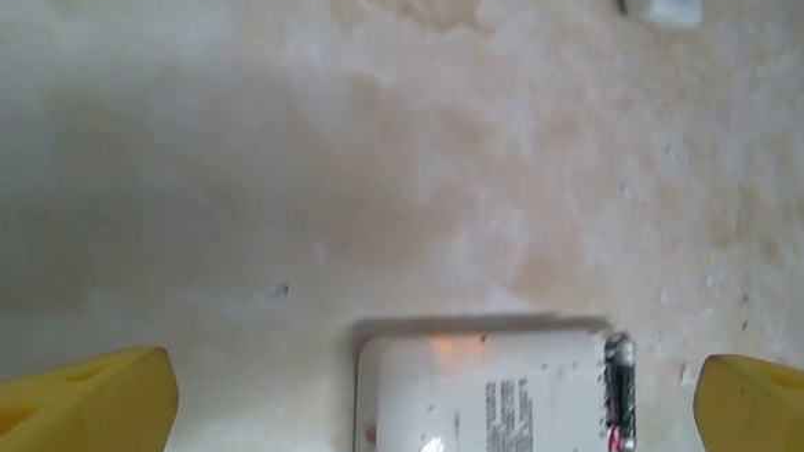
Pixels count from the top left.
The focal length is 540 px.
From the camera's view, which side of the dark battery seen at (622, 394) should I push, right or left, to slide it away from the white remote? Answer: left
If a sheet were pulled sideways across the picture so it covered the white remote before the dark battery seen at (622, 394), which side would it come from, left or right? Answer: left
